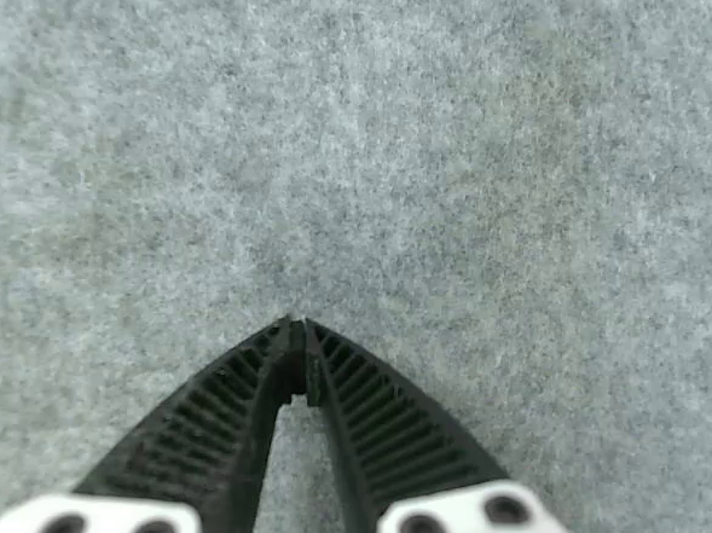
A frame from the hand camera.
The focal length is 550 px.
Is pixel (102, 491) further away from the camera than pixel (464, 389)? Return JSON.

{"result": false}

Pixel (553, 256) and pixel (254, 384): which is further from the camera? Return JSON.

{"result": "pixel (553, 256)"}

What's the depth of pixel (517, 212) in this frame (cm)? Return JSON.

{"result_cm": 13.6}

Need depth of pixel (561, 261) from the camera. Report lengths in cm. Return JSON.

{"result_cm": 13.6}

